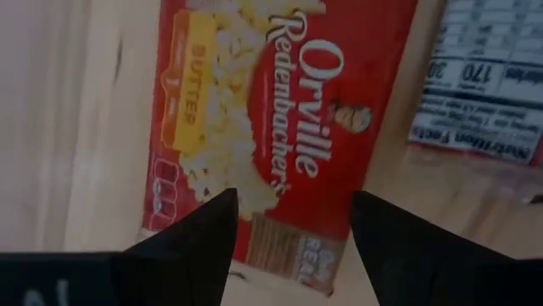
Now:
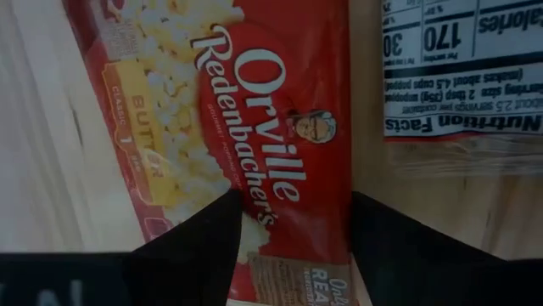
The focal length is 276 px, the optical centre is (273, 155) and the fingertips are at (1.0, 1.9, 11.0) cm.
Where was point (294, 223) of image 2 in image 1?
[304, 196]
